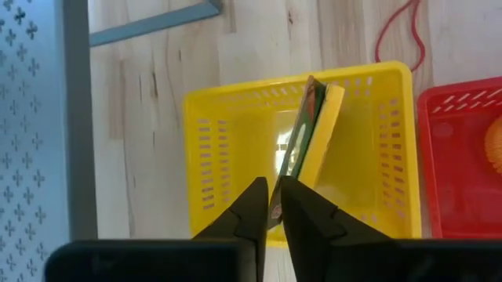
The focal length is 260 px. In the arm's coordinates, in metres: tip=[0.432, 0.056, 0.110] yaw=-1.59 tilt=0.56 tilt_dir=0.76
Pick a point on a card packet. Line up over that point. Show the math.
Card packet: at (307, 141)
Where the gripper would land: (320, 170)
Error right in the picture ≈ 0.012 m (measured in the arm's xy plane; from this camera angle, the point appears left of the landing spot)
Error up in the picture ≈ 0.020 m
Picture right, in the arm's axes = (cos(yaw), sin(yaw)) = (cos(-1.59), sin(-1.59)) = (-0.019, -1.000)
Picture up, in the arm's axes = (-sin(yaw), cos(yaw)) = (1.000, -0.019)
Move = error right × picture right + error up × picture up = 0.012 × (-0.019, -1.000) + 0.020 × (1.000, -0.019) = (0.020, -0.012) m
Target = tip + move = (0.432, 0.056) + (0.020, -0.012) = (0.452, 0.044) m
Distance to move = √(0.020² + (-0.012)²) = 0.023 m
Lined up before moving (within 0.02 m)? 0.023 ≥ 0.02, so no
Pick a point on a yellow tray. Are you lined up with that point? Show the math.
Yellow tray: at (205, 157)
Where the gripper would land: (320, 170)
Error right in the picture ≈ -0.082 m
Error up in the picture ≈ 0.011 m
Picture right, in the arm's axes = (cos(yaw), sin(yaw)) = (cos(-1.59), sin(-1.59)) = (-0.019, -1.000)
Picture up, in the arm's axes = (-sin(yaw), cos(yaw)) = (1.000, -0.019)
Move = error right × picture right + error up × picture up = -0.082 × (-0.019, -1.000) + 0.011 × (1.000, -0.019) = (0.013, 0.082) m
Target = tip + move = (0.432, 0.056) + (0.013, 0.082) = (0.445, 0.138) m
Distance to move = √(0.013² + 0.082²) = 0.083 m
Lined up (within 0.02 m)? 0.083 ≥ 0.02, so no
